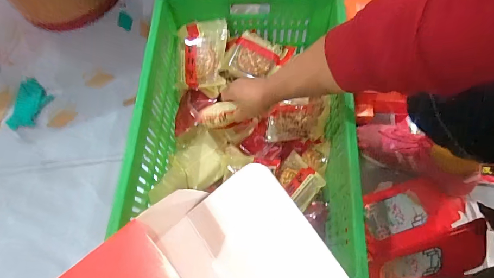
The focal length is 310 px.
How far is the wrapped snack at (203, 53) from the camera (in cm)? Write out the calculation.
Endpoints: (211, 19), (211, 97)
Real size: about 15.0 cm
Apparent size = 97 - 19 = 78 px
Depth = focal length * real size / apparent size = 310 * 15.0 / 78 = 59.6 cm
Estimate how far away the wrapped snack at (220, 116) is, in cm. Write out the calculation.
Endpoints: (196, 117), (234, 112)
Real size: about 7.3 cm
Apparent size = sqrt((234 - 196)^2 + (117 - 112)^2) = 38 px
Depth = focal length * real size / apparent size = 310 * 7.3 / 38 = 59.6 cm
